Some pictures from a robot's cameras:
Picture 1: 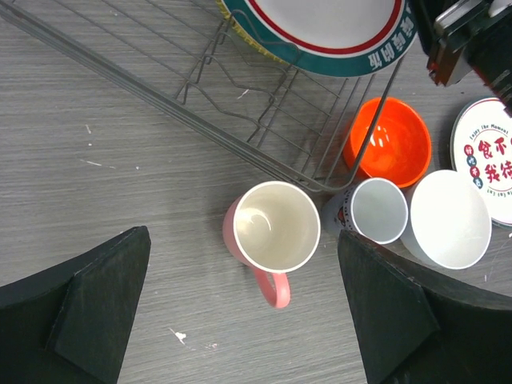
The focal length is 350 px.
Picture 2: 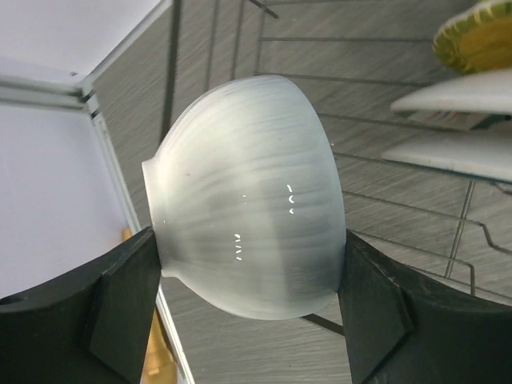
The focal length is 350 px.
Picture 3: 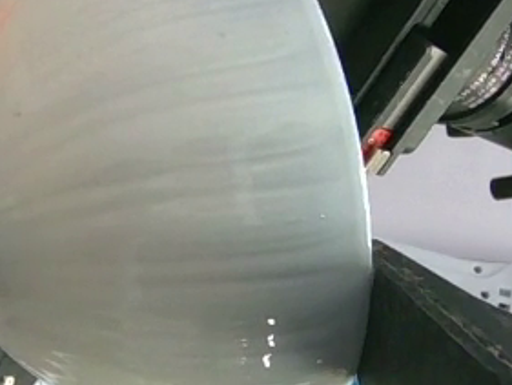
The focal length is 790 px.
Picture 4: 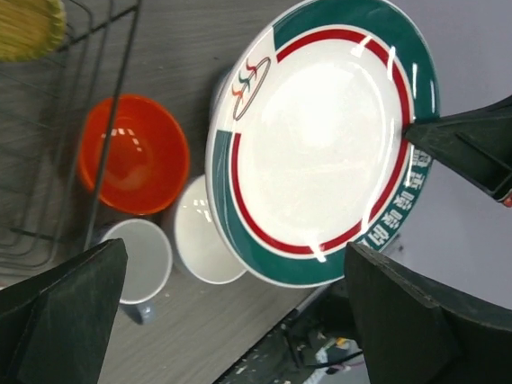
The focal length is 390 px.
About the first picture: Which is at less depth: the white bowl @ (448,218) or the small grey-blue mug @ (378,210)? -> The small grey-blue mug
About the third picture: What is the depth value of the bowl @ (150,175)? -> Approximately 11.5 centimeters
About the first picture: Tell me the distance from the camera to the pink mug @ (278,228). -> Approximately 38.8 centimeters
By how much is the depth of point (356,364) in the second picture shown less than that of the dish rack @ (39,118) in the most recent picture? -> 23.3 centimeters
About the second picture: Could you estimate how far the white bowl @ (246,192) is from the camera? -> Approximately 11.6 centimeters
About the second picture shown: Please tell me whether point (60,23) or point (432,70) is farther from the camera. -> Point (60,23)
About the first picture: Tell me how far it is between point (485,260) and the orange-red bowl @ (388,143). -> Approximately 23.0 centimeters
